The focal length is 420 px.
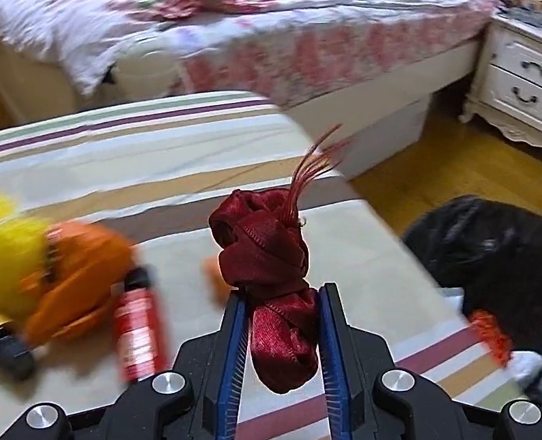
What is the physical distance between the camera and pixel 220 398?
80 millimetres

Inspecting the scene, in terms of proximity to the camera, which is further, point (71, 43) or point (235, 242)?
point (71, 43)

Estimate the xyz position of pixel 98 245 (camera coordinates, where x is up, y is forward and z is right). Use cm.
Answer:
(-1.2, 17.8, -7.8)

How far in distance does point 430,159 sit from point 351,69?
28.36 inches

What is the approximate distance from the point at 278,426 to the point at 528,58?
180.6 cm

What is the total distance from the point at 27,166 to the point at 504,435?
340 mm

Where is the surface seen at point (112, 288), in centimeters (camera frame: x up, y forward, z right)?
(-3.3, 18.8, -7.6)

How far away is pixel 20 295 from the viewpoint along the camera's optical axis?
17.9 centimetres

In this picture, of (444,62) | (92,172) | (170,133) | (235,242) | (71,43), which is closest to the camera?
(235,242)

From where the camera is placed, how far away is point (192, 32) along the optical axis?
2.030ft

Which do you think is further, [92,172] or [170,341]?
[92,172]

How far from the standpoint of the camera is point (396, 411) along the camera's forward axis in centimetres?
7.3

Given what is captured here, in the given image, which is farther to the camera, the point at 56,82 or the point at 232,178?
the point at 56,82

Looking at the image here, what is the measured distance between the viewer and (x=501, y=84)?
1556 mm

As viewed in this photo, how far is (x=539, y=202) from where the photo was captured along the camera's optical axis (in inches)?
53.99

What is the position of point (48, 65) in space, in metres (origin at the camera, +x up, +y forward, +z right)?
(0.261, 0.614, -0.386)

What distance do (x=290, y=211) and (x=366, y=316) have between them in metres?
0.117

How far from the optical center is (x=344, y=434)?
7.0 centimetres

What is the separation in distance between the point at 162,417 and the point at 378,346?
0.167ft

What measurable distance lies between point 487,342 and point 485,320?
2.7 centimetres

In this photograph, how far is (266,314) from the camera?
0.110 m

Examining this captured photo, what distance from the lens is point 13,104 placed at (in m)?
1.402

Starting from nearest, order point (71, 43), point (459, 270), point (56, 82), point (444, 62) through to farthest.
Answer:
1. point (459, 270)
2. point (71, 43)
3. point (56, 82)
4. point (444, 62)
